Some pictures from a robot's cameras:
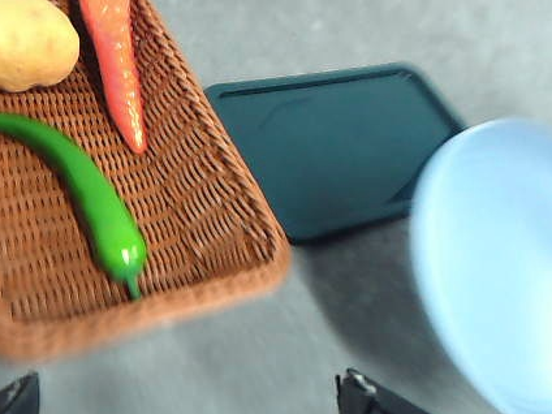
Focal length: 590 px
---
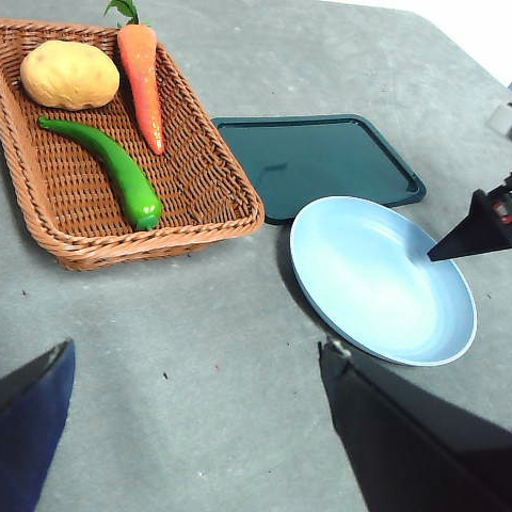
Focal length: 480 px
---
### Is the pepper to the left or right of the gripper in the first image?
left

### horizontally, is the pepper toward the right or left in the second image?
left

